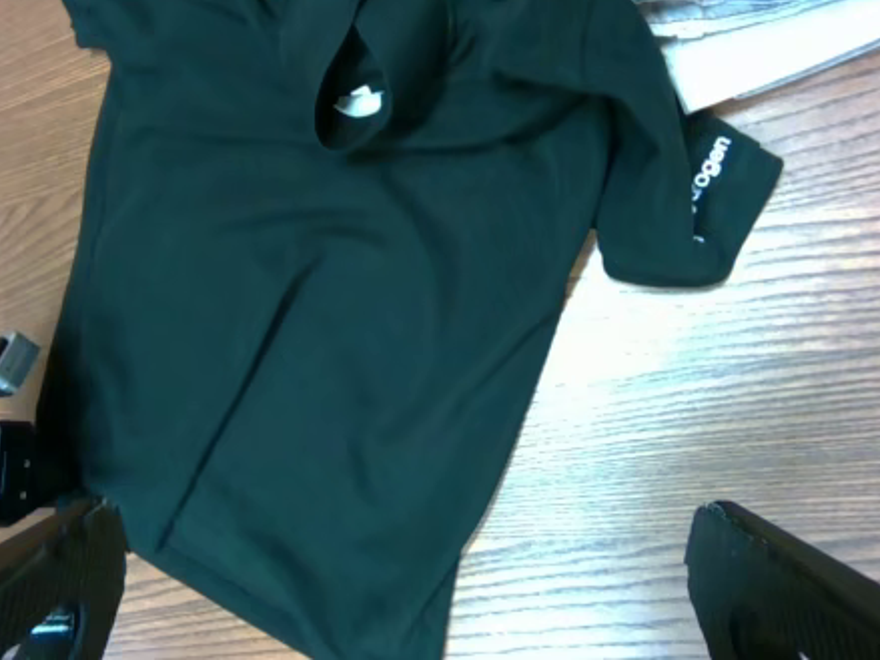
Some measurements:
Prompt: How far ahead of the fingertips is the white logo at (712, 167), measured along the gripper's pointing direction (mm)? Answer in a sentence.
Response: Looking down the gripper's axis, the fingertips are behind the white logo at (712, 167) by 266 millimeters.

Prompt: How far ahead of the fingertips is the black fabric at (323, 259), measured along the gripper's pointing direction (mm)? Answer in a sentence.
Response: Looking down the gripper's axis, the fingertips are behind the black fabric at (323, 259) by 337 millimeters.

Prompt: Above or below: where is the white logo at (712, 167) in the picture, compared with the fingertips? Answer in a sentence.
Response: The white logo at (712, 167) appears above the fingertips in the picture.

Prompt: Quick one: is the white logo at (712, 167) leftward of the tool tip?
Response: No

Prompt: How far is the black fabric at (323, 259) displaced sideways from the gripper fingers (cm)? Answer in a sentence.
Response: Centering the tool tip on the black fabric at (323, 259) calls for a sideways translation of 5.7 centimeters left.

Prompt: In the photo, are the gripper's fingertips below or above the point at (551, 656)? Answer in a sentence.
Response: In the photo, the gripper's fingertips are above the point at (551, 656).

